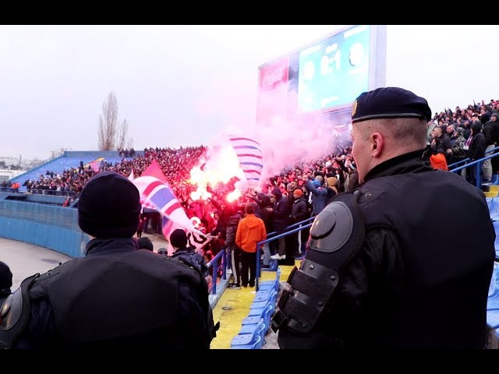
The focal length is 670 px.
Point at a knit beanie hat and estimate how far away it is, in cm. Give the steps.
Pixel: (109, 206)
Edges: (108, 171), (109, 237)
Span in the image = sqrt((109 - 108)^2 + (237 - 171)^2) = 66 px
Physical span ≈ 23.3 cm
Distance = focal length * physical span / span in the image = 670 * 23.3 / 66 = 236.5 cm
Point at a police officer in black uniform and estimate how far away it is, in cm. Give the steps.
Pixel: (394, 246)
Edges: (373, 347), (422, 99)
Span in the image = sqrt((422 - 373)^2 + (347 - 99)^2) = 253 px
Physical span ≈ 81.9 cm
Distance = focal length * physical span / span in the image = 670 * 81.9 / 253 = 216.9 cm
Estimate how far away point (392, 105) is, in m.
2.24
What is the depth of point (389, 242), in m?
2.15
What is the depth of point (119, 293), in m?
2.28
